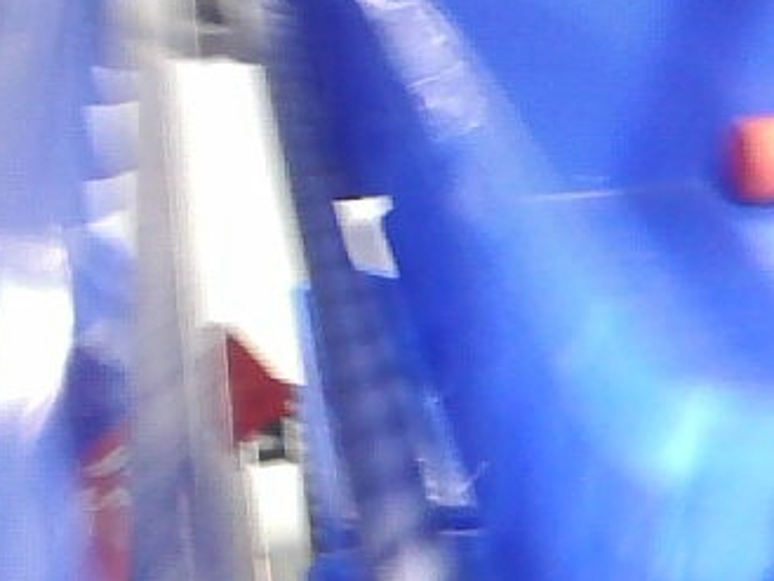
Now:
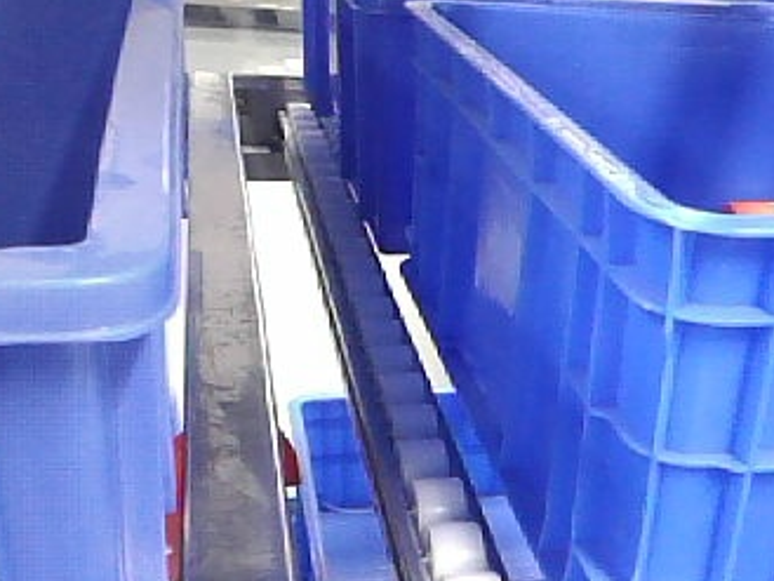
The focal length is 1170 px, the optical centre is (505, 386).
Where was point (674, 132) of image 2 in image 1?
[676, 45]
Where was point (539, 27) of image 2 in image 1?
out of view
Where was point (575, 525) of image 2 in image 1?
out of view
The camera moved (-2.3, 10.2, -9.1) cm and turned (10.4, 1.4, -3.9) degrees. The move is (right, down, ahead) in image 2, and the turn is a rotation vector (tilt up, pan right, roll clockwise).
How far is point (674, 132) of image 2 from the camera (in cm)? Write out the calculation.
Match in image 1: (676, 45)
Lens distortion: small
With the camera's turn undone = (676, 45) rotated by (-10.4, -1.4, 3.9) degrees = (656, 278)
Shift in y = 278 - 132 = 146 px
Pixels from centre = 278 - 386 = -108 px
Depth = (focal length × move down - pixels from centre × move ahead) / shift = (1170 × 10.2 - (-108) × (-9.1)) / 146 = (11934 - 982.8) / 146 = 10951.2 / 146 = 75.0 cm
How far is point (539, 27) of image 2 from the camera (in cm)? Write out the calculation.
Match in image 1: out of view, so can't triangulate
Depth by eye ≈ 69.3 cm
